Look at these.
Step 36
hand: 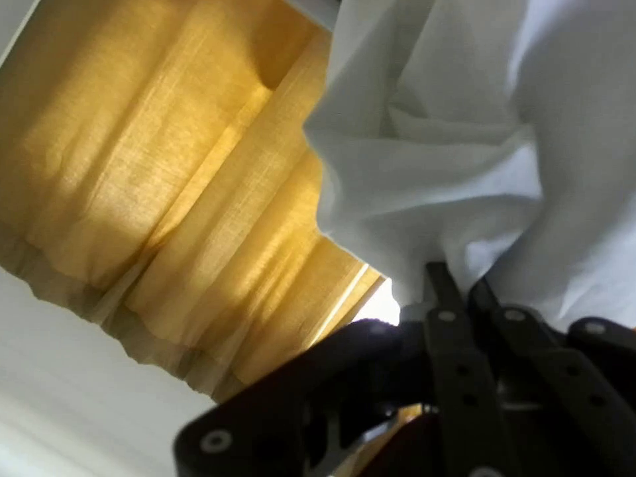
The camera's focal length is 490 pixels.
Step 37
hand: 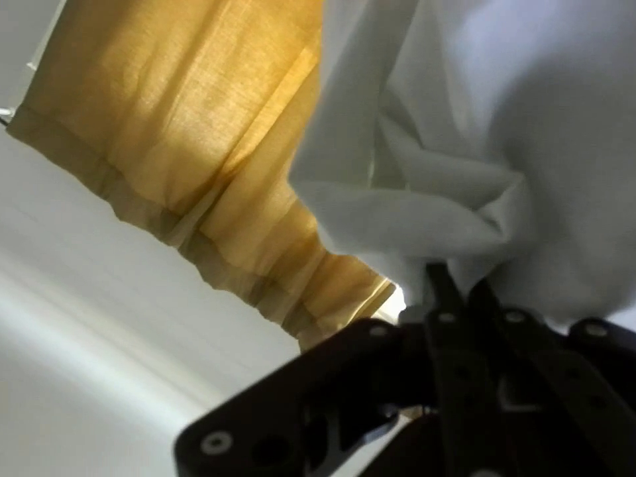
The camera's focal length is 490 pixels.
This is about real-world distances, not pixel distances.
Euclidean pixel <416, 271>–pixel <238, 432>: 8.5 cm
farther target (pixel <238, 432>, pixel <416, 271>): Pixel <416, 271>
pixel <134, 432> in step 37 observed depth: 124.9 cm
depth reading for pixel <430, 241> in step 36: 15.6 cm
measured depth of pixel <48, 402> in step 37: 119.6 cm
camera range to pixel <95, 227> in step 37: 129.8 cm
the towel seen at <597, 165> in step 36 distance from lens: 14.1 cm
